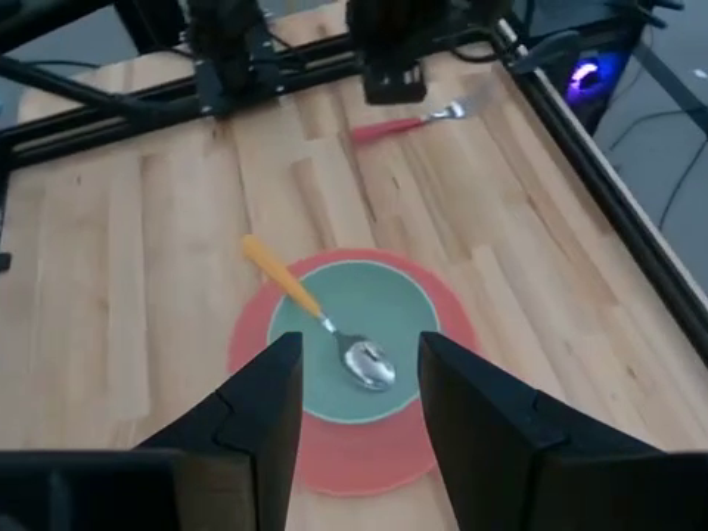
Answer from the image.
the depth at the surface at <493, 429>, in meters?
0.073 meters
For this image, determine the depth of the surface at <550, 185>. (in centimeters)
57.6 centimeters
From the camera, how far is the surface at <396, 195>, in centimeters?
58.4 centimeters
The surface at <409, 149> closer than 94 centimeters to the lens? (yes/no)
yes
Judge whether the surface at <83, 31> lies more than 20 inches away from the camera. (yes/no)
yes
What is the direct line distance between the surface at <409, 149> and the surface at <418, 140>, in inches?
0.7 inches
